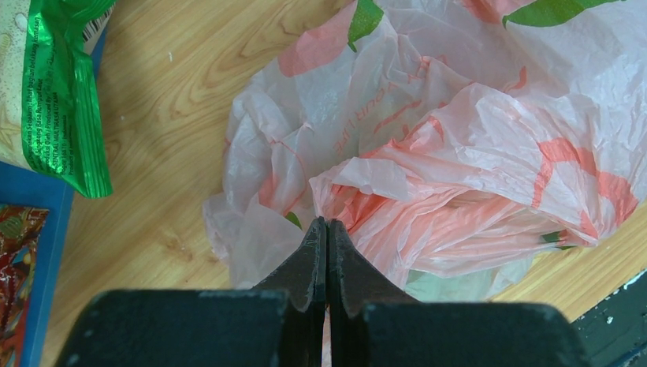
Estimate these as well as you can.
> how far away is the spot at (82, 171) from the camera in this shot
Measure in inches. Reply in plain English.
The spot at (82, 171) appears at a camera distance of 7.9 inches.
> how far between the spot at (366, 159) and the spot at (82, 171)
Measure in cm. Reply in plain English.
distance from the spot at (366, 159) to the spot at (82, 171) is roughly 17.0 centimeters
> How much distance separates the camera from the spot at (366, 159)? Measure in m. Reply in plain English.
In camera coordinates, the spot at (366, 159) has a depth of 0.144 meters.
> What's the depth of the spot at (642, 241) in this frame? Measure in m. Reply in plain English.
The spot at (642, 241) appears at a camera distance of 0.305 meters.
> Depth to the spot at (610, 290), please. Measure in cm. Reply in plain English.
The spot at (610, 290) has a depth from the camera of 30.9 centimeters.
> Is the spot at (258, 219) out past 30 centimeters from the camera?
No.
